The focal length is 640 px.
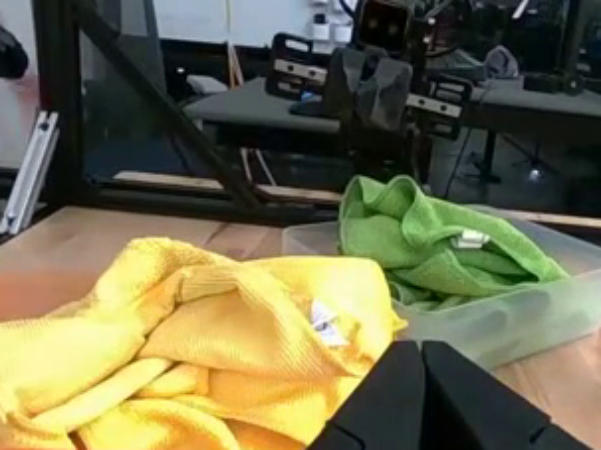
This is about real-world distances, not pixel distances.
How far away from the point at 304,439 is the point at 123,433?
0.084m

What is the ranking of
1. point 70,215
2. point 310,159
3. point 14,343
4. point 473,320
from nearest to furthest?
point 14,343
point 473,320
point 70,215
point 310,159

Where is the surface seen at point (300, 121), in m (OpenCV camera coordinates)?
(0.004, -0.180, 1.153)

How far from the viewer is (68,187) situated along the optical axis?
0.798 m

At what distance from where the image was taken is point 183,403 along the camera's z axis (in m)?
0.314

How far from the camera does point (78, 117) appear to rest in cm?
77.8

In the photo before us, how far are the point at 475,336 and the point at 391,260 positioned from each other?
8.8cm

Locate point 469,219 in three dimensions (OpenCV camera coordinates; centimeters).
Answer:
(13.6, -0.5, 50.8)

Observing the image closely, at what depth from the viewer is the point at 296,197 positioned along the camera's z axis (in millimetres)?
845

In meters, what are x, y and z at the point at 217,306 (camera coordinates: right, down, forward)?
(-0.042, 0.042, 0.339)

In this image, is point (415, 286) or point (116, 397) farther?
point (415, 286)

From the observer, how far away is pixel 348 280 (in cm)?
37.2

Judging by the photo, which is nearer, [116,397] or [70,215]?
[116,397]

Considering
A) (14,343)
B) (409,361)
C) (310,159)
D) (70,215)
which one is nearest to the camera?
(409,361)

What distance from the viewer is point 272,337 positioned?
310 mm

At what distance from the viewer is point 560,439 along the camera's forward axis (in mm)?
67

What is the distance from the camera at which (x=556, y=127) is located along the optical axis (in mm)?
1095

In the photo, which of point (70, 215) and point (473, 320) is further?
point (70, 215)

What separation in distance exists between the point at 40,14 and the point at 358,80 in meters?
0.409

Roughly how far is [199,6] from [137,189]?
286.2cm

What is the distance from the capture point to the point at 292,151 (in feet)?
3.835

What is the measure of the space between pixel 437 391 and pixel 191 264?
0.289m

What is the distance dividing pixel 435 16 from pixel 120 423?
0.445m
